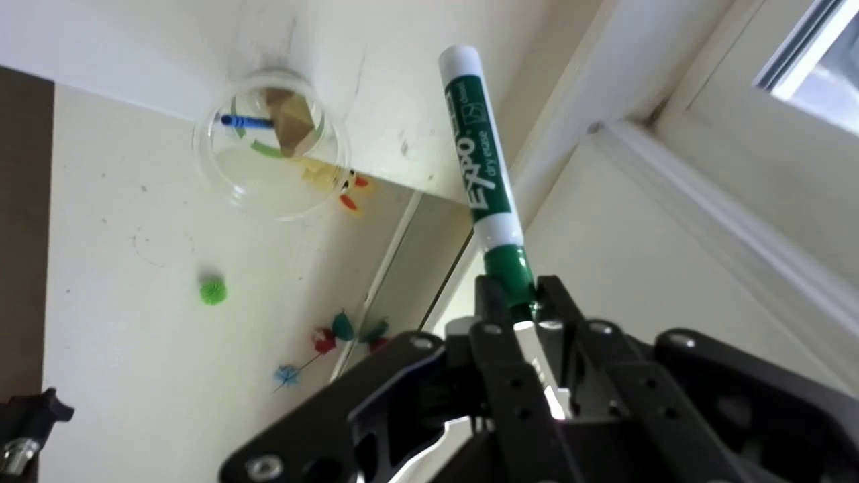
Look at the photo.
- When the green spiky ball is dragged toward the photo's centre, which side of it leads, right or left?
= right
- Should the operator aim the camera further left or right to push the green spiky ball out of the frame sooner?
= right
